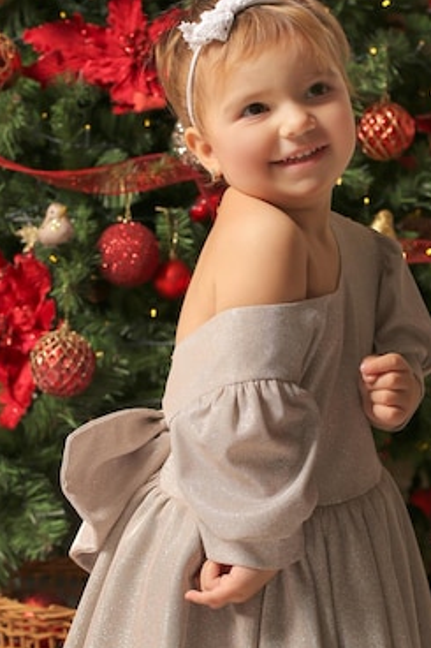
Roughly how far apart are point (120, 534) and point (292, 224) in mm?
391

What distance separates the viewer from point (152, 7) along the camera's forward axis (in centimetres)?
206

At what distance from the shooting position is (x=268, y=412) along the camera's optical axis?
123 cm

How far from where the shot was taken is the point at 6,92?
2006mm

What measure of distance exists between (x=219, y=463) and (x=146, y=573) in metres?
0.19

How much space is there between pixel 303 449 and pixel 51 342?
27.8 inches

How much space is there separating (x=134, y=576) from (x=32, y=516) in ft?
2.13

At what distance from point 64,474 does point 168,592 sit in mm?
179

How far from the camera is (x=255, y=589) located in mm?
1274

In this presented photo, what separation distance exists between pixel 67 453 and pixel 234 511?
0.80 feet

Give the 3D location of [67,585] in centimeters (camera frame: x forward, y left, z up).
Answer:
(222, 25, -44)

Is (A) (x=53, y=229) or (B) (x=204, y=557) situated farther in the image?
(A) (x=53, y=229)

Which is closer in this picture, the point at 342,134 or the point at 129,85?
the point at 342,134

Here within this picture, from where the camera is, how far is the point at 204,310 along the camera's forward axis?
134 centimetres

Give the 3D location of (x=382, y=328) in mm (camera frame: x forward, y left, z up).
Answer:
(1443, -180, -5)

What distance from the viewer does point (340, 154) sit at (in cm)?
130

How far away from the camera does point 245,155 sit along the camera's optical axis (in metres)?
1.28

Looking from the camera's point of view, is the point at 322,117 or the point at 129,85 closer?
the point at 322,117

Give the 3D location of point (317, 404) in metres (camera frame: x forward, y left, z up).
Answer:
(1.34, -0.10, -0.08)

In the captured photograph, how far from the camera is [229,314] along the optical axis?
4.14 feet

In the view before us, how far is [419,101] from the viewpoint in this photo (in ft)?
7.41
